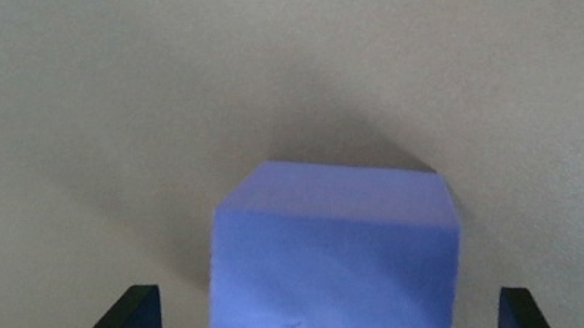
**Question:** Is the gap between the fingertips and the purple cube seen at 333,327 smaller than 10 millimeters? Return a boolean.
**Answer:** False

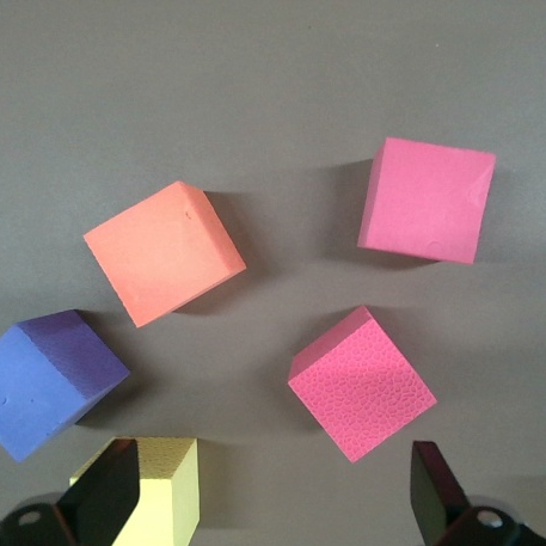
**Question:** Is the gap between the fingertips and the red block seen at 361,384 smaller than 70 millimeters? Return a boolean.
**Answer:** False

